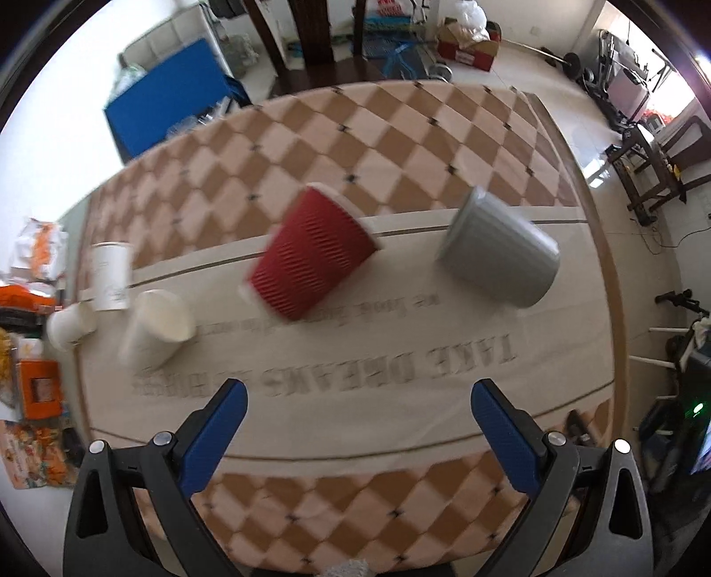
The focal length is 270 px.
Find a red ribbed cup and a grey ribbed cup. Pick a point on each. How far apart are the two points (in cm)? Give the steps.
Red ribbed cup: pixel (313, 255), depth ≈ 21.4 cm
Grey ribbed cup: pixel (500, 253), depth ≈ 20.1 cm
Difference in the image plane ≈ 15.2 cm
Depth difference = 21.4 - 20.1 = 1.3 cm
Distance = sqrt(difference in the image plane^2 + depth difference^2) = sqrt(15.2^2 + 1.3^2) = 15.3 cm
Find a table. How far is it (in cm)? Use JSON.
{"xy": [400, 133], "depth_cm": 30.6}
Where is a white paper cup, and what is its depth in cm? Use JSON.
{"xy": [156, 326], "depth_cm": 22.1}
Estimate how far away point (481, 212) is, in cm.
19.4
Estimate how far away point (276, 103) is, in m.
0.327
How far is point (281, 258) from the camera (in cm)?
21.6
